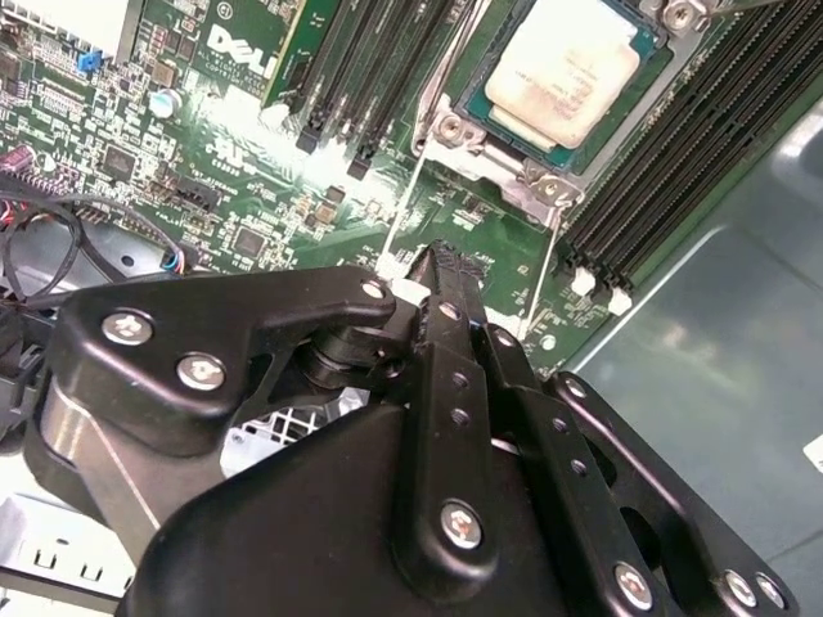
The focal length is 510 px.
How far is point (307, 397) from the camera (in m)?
0.104
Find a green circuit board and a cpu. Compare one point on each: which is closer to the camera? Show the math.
Green circuit board: at (256, 205), depth ≈ 21.2 cm
Cpu: at (570, 71), depth ≈ 17.5 cm
Compare the depths: 17.5 < 21.2
Closer to the camera: cpu
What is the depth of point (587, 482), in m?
0.082
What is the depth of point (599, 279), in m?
0.216
